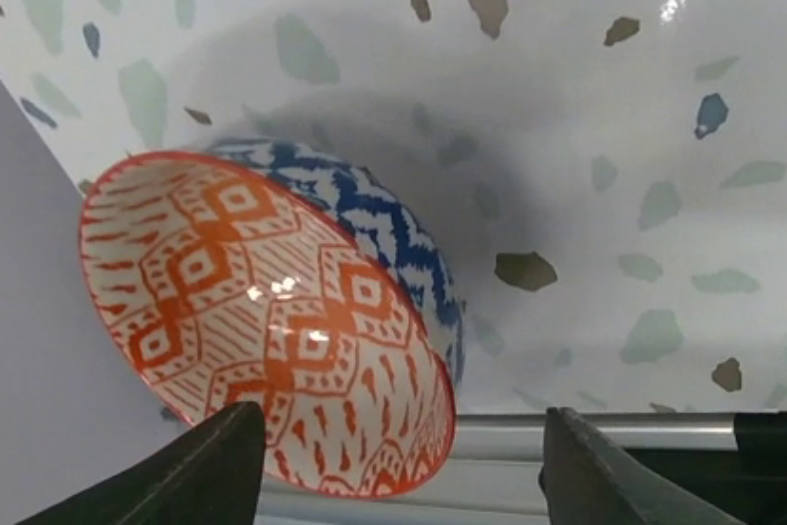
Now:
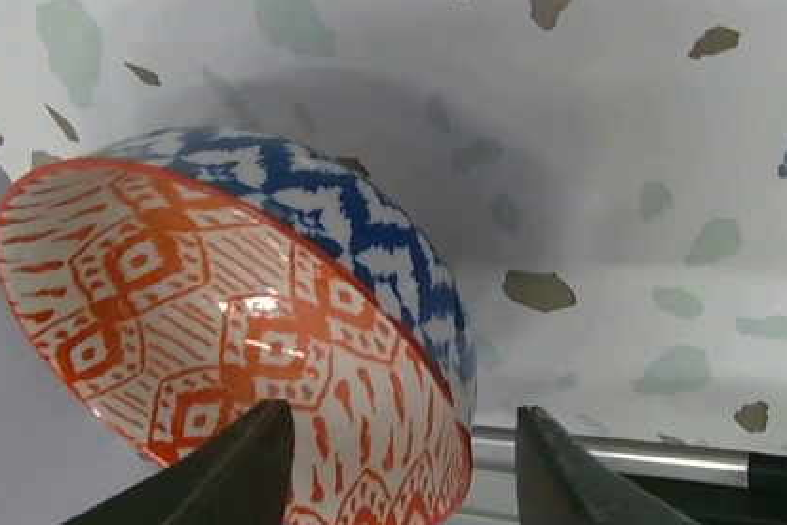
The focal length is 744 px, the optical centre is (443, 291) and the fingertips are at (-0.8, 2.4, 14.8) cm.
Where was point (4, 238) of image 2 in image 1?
[87, 236]
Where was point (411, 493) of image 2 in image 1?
[419, 449]
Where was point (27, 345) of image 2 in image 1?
[105, 335]
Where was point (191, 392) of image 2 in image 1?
[239, 382]
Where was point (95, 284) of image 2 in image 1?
[160, 285]
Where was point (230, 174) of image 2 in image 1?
[246, 157]
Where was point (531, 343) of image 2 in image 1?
[527, 323]
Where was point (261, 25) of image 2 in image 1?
[283, 63]
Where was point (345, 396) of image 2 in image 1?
[370, 382]
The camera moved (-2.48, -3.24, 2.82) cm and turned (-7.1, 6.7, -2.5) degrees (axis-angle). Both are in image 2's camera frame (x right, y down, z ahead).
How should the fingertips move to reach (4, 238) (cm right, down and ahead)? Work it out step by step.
Same point in image 1: (87, 236)
Lens distortion: small
Corrected for the turn = (87, 236) rotated by (7.1, -6.7, 2.5) degrees = (-30, 116)
Disparity in y = 116 - 238 = -122 px
Pixels from centre = 116 - 291 = -175 px
Depth = (focal length × move down - pixels from centre × move ahead) / disparity = (744 × (-3.24) - (-175) × 2.82) / (-122) = (-2410.56 - (-493.5)) / (-122) = -1917.06 / (-122) = 15.7 cm
Right of the camera = (x - centre x) × depth / focal length = (4 - 443) × 15.7 / 744 = -9.3 cm
Down from the camera = (y - centre y) × depth / focal length = (238 - 291) × 15.7 / 744 = -1.1 cm
Offset = (right, down, depth) - fingertips = (-9.3, -1.1, 15.7) - (-0.8, 2.4, 14.8) = (-8.5, -3.5, 0.9) cm
If I closed now, would that point be between the fingertips? no
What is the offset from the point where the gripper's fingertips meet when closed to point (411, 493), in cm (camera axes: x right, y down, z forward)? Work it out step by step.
Same point in image 1: (419, 449)
Lens distortion: small
Corrected for the turn = (419, 449) rotated by (7.1, -6.7, 2.5) degrees = (327, 353)
Disparity in y = 353 - 493 = -140 px
Pixels from centre = 353 - 291 = 62 px
Depth = (focal length × move down - pixels from centre × move ahead) / disparity = (744 × (-3.24) - 62 × 2.82) / (-140) = (-2410.56 - 174.84) / (-140) = -2585.4 / (-140) = 18.5 cm
Right of the camera = (x - centre x) × depth / focal length = (411 - 443) × 18.5 / 744 = -0.8 cm
Down from the camera = (y - centre y) × depth / focal length = (493 - 291) × 18.5 / 744 = 5.0 cm
Offset = (right, down, depth) - fingertips = (-0.8, 5.0, 18.5) - (-0.8, 2.4, 14.8) = (0.0, 2.6, 3.7) cm
If I closed now, would that point be between the fingertips? no
